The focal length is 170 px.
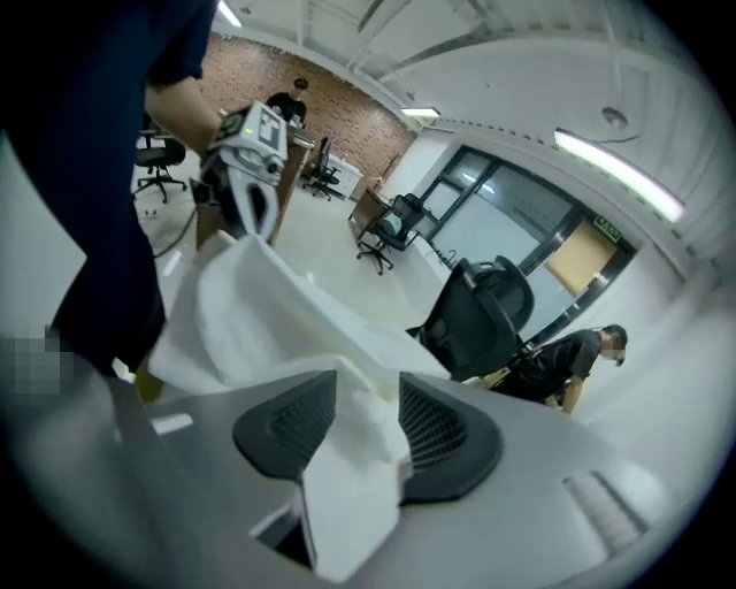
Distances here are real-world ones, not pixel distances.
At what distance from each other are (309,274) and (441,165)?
11.537 ft

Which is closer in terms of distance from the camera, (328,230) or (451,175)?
(328,230)

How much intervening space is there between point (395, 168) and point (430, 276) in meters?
3.472

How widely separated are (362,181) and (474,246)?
3198 millimetres

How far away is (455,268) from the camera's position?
0.756 m

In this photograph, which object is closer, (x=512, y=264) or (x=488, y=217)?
(x=512, y=264)

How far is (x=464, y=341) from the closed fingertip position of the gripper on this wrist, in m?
0.569

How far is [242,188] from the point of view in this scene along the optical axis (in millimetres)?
165

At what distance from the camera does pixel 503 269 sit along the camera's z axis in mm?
478

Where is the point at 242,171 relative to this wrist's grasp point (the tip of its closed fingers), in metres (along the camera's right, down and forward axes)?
(-0.151, -0.196, 0.058)

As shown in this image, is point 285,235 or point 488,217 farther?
point 488,217

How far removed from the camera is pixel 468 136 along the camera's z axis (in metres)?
2.411

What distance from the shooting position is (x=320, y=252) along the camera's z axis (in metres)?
2.031

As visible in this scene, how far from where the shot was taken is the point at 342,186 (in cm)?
378.6

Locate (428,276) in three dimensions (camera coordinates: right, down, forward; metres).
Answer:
(0.797, -0.139, 2.249)

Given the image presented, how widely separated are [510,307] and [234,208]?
2.231 feet

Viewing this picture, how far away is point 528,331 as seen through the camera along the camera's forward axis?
1711 mm

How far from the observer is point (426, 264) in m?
2.306

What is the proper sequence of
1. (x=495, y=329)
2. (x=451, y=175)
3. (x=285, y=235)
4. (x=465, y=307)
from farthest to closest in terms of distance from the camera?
(x=451, y=175)
(x=285, y=235)
(x=465, y=307)
(x=495, y=329)

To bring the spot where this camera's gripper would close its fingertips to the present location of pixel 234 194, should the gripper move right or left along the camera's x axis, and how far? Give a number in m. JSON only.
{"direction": "left", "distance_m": 0.147}

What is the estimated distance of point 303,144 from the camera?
544 mm

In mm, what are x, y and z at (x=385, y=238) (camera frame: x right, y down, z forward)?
(230, -648, 2275)

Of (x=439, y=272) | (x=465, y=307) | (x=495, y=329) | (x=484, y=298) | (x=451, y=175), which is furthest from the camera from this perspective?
(x=451, y=175)

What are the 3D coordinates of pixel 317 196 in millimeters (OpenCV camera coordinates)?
(-1061, -1908, 3338)

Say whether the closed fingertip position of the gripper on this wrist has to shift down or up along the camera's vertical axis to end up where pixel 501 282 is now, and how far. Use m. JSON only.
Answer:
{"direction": "up", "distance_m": 0.068}

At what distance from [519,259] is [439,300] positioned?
2.110 meters

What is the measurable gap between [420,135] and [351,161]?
1.878 meters
